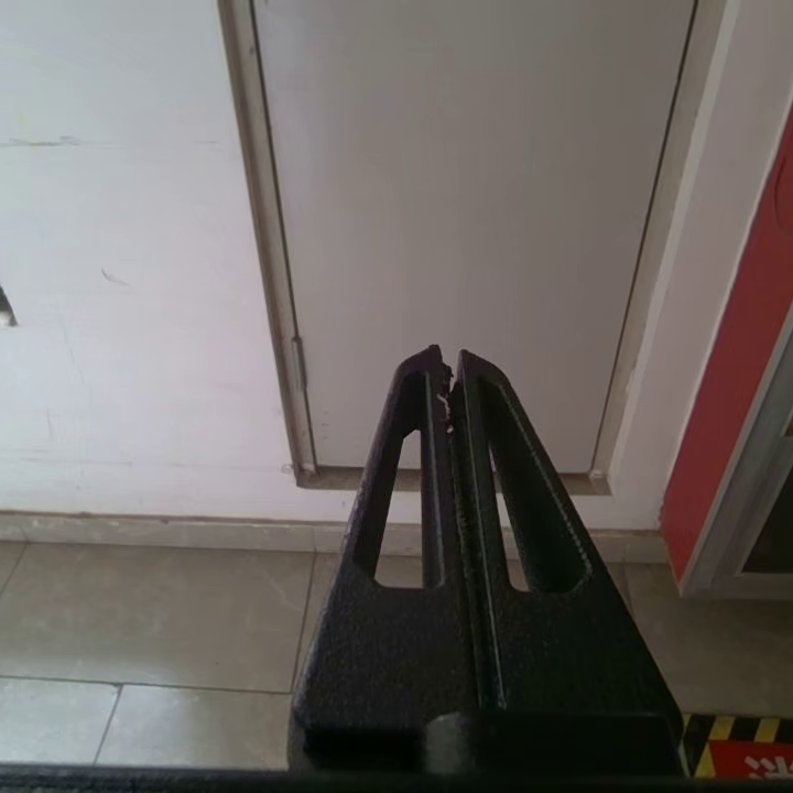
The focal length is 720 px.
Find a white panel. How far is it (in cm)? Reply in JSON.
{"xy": [465, 220], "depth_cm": 99.1}
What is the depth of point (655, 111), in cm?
87.9
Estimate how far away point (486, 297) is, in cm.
107.0
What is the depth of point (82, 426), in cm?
127.8
